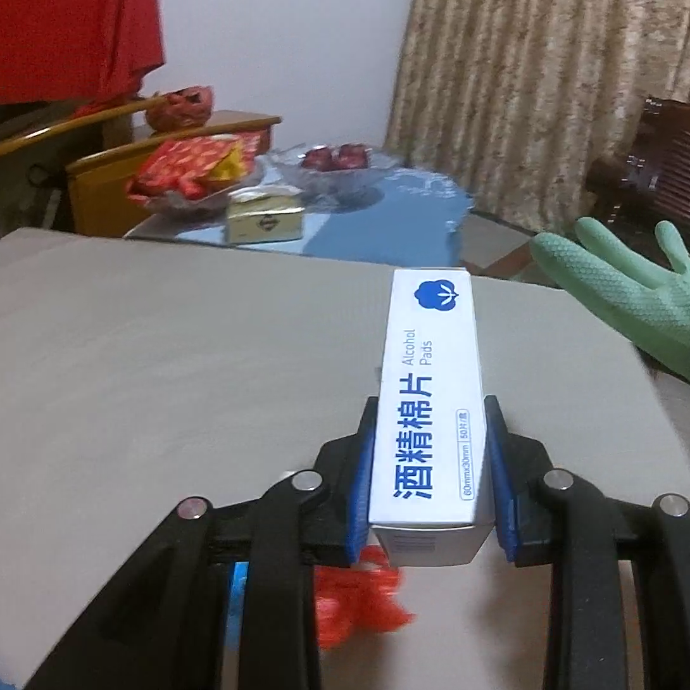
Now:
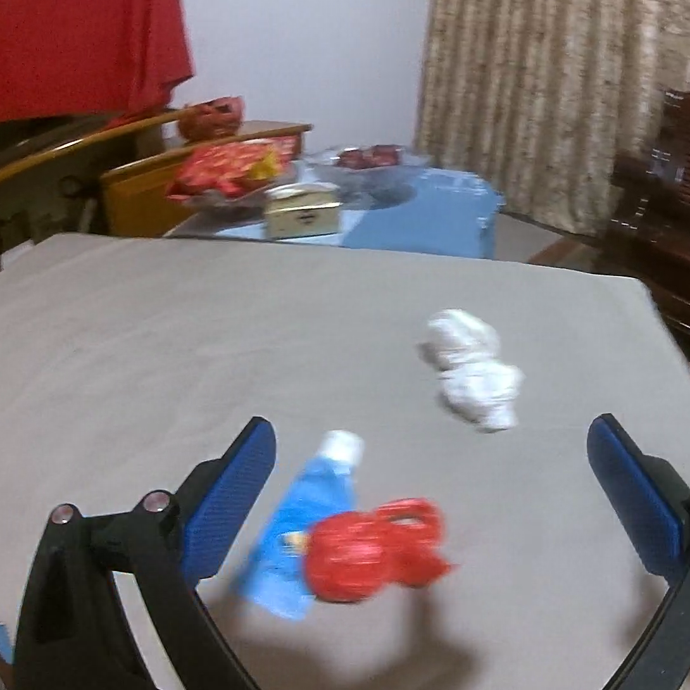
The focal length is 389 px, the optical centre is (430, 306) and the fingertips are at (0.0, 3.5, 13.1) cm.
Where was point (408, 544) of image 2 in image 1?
[369, 591]
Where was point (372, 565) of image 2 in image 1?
[330, 619]
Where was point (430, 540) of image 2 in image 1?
[390, 587]
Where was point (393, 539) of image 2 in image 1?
[352, 591]
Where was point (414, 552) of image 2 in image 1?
[374, 605]
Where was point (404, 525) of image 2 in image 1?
[365, 571]
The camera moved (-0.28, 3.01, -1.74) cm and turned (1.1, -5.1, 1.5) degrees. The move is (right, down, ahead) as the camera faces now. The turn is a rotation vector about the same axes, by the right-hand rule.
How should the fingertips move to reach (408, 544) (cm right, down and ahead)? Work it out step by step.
In image 1: (369, 591)
Lens distortion: too large to triangulate
Depth by eye ≈ 18.4 cm
Right of the camera ≈ -1.2 cm
Down from the camera ≈ 13.0 cm
Offset = (right, down, depth) - fingertips = (-1.2, 13.0, 18.4) - (0.0, 3.5, 13.1) = (-1.2, 9.5, 5.3) cm
Between the fingers? no
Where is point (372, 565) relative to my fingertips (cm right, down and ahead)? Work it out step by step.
In image 1: (330, 619)
Lens distortion: too large to triangulate
Depth by eye ≈ 16.5 cm
Right of the camera ≈ -3.0 cm
Down from the camera ≈ 13.2 cm
Offset = (right, down, depth) - fingertips = (-3.0, 13.2, 16.5) - (0.0, 3.5, 13.1) = (-3.0, 9.7, 3.4) cm
Between the fingers? no
